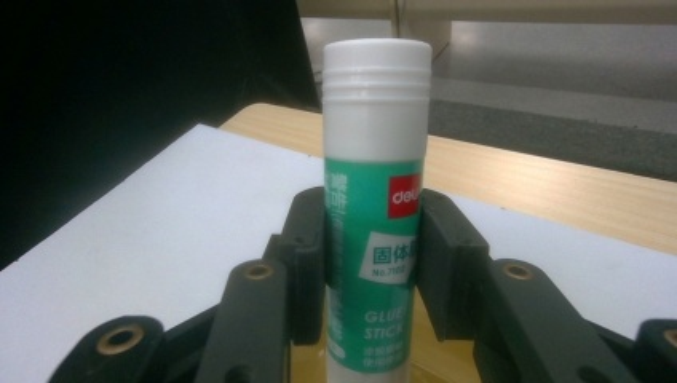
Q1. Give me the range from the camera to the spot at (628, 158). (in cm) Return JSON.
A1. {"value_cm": 114.1}

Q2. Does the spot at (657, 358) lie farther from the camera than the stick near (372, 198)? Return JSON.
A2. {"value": false}

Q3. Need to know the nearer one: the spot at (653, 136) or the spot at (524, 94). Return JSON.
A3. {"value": "spot at (653, 136)"}

